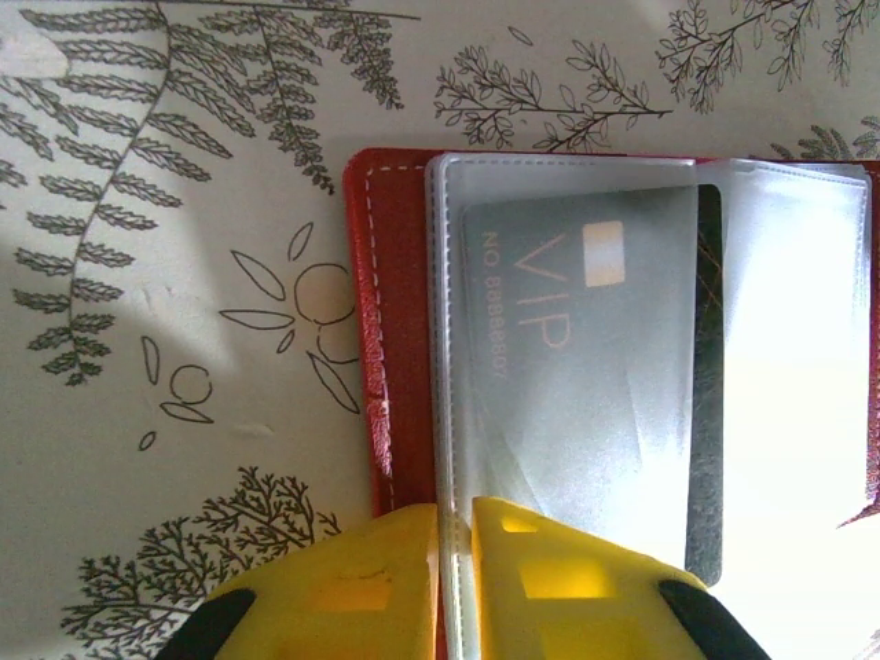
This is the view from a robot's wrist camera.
Tell the distance of the fingers tips to the grey card @ [578, 358].
0.037m

fingertips—the card holder @ [369, 343] distance?
0.036m

